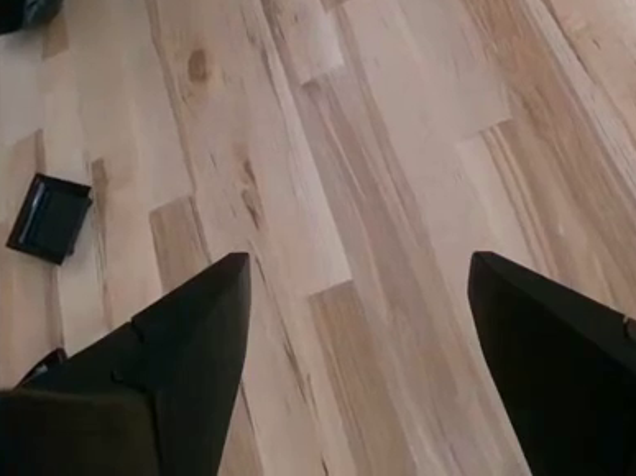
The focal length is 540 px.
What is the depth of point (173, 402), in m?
0.064
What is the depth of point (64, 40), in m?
0.487
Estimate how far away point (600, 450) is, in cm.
6.6
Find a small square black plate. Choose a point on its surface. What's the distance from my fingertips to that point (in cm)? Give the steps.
Where the fingertips would meet: pixel (369, 270), depth ≈ 10.9 cm
Small square black plate: pixel (56, 204), depth ≈ 41.0 cm
Forward = object depth - fingertip depth = 41.0 - 10.9 = 30.1 cm
Right of the fingertips ≈ -21.2 cm
Down from the fingertips ≈ 0.0 cm
Distance = √(forward² + right² + down²) = √(30.1² + (-21.2)² + 0.0²) = 36.8 cm
